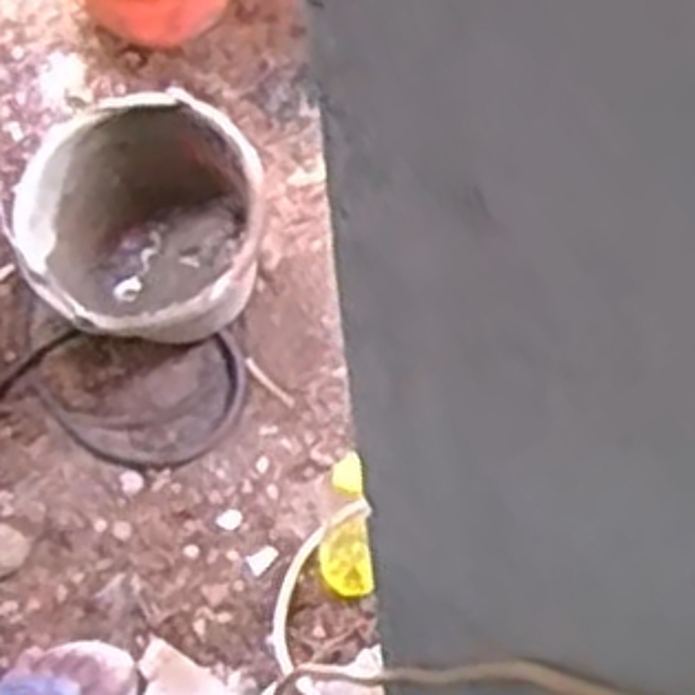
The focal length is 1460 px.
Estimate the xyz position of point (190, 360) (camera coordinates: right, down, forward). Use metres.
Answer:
(-0.158, 0.015, 1.500)

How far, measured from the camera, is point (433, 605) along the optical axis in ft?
2.377

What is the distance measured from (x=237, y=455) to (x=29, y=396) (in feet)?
0.736

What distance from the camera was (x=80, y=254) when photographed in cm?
149.7

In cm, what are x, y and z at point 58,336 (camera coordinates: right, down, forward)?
(-29.4, -1.0, 151.8)

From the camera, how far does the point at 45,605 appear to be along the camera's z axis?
4.743 ft

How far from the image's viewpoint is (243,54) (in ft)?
5.301

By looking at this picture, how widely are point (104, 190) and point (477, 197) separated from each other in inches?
45.10

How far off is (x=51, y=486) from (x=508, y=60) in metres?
1.255

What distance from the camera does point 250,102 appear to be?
160.6 centimetres

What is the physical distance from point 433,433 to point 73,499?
1038mm

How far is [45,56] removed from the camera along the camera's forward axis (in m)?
1.638

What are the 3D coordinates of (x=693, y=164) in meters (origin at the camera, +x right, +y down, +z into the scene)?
(0.067, -0.035, 0.283)

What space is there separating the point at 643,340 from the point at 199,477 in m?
1.157

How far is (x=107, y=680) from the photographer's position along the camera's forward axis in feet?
4.511

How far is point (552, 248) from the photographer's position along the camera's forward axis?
1.129 ft

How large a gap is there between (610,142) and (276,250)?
48.32 inches

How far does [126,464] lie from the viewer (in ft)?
4.892
